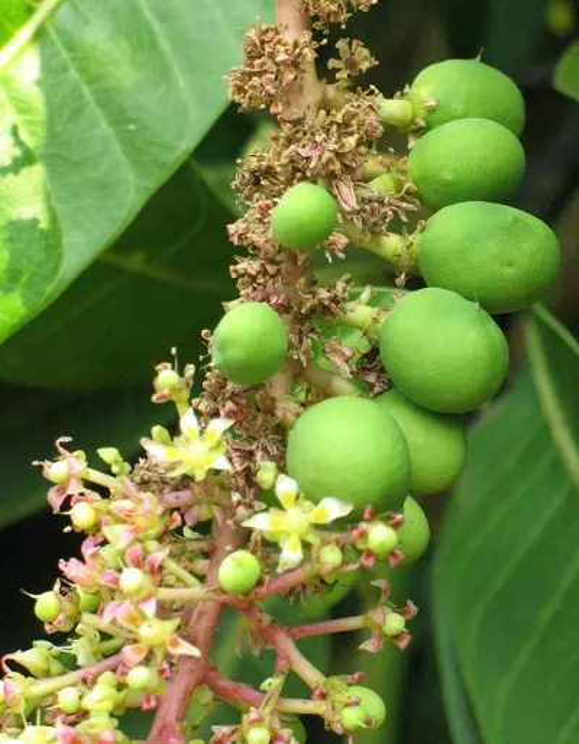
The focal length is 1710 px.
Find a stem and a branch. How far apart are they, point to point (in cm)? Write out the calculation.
Stem: pixel (203, 641), depth ≈ 14.4 cm
Branch: pixel (256, 696), depth ≈ 14.4 cm
Gap across the image ≈ 0.6 cm
Depth gap = 14.4 − 14.4 = 0.0 cm
Total distance = √(gap across the image² + depth gap²) = √(0.6² + 0.0²) = 0.6 cm
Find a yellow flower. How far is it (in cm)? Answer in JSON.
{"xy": [296, 521], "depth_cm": 13.9}
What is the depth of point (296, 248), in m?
0.147
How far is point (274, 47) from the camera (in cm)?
15.7
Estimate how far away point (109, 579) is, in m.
0.139
